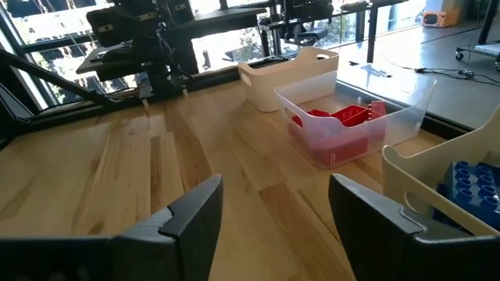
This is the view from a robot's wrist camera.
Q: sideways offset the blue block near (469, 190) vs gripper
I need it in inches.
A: right 6.8 inches
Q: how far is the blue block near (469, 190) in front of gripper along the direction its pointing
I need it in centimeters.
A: 9.1 centimeters
